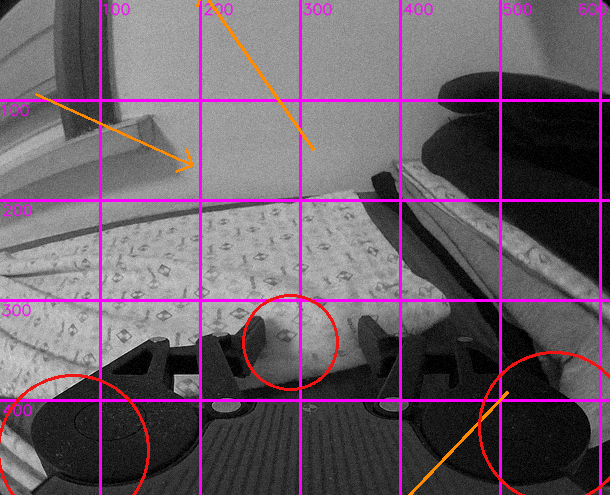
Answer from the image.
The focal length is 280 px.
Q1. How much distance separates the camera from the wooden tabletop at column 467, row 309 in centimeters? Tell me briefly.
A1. 17.9 centimetres, roughly.

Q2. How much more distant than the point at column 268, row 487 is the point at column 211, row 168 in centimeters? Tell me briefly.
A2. by 24.4 centimetres

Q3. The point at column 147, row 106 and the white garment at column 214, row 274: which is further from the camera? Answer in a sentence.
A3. That's the point at column 147, row 106.

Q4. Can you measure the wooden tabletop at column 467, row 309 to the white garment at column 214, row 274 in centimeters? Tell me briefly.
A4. About 17.4 centimetres, straight-line.

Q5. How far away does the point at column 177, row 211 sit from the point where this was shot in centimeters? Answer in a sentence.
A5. The camera is 29.0 centimetres from the point at column 177, row 211.

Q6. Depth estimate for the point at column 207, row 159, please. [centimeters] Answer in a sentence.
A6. I'd estimate 27.3 centimetres.

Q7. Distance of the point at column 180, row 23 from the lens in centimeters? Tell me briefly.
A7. Estimated at 18.3 centimetres.

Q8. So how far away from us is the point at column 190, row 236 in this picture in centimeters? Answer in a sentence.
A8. Its depth is about 21.0 centimetres.

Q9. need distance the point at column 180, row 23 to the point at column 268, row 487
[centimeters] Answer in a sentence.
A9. I'd say 31.6 centimetres.

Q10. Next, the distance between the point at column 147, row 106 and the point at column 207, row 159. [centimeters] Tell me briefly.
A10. 8.9 centimetres

